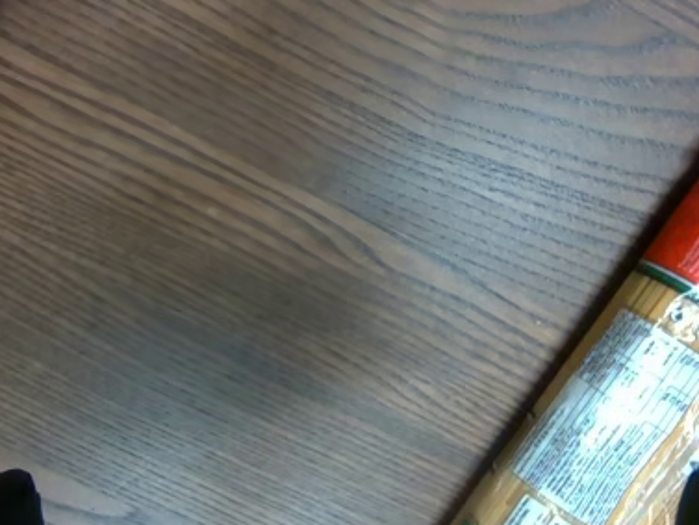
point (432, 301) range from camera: 25.7 cm
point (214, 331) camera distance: 25.6 cm
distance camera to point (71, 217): 24.7 cm
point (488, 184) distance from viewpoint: 25.1 cm
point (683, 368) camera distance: 23.0 cm
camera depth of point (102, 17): 23.7 cm
